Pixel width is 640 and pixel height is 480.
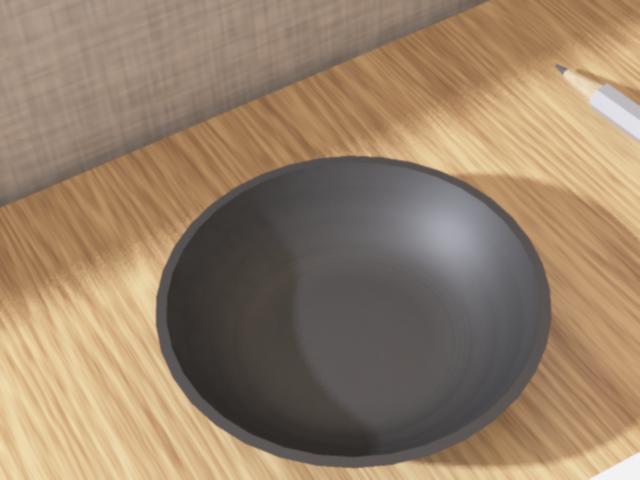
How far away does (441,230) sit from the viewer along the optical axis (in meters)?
0.327

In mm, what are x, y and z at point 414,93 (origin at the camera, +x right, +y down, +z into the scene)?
(34, -52, 389)

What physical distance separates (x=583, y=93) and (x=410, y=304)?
110mm

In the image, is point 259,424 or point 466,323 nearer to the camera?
point 259,424

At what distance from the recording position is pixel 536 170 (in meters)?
0.361

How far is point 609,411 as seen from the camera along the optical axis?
0.981ft

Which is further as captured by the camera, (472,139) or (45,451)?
(472,139)

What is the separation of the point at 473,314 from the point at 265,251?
0.065 meters

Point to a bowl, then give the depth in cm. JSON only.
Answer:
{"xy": [353, 311], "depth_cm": 32.0}

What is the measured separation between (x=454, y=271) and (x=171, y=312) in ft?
0.277

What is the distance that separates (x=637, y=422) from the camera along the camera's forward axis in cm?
29.6

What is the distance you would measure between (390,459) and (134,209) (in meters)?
0.136

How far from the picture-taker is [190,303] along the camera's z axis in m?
0.307

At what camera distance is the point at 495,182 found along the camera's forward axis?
0.358m

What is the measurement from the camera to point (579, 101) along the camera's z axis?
1.255 ft

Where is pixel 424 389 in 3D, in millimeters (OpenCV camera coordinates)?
(29, 41, 301)

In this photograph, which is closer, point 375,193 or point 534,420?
point 534,420

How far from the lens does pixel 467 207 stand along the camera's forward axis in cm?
32.2
